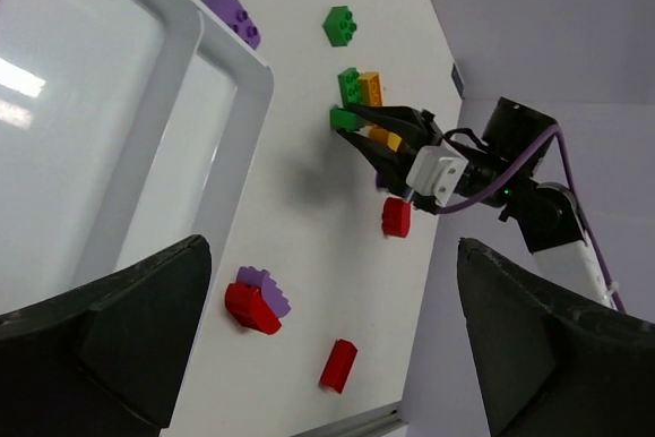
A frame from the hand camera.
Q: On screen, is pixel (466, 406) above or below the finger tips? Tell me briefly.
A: Pixel (466, 406) appears below the finger tips in the image.
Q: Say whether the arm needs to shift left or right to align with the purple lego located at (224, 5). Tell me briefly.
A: Left, as far as I can tell.
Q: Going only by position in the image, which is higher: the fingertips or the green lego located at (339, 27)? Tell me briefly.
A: In the image, the green lego located at (339, 27) appears higher than the fingertips.
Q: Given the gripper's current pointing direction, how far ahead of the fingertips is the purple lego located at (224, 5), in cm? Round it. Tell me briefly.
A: 25 cm forward.
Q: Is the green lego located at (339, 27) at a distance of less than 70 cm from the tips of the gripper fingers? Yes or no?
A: yes
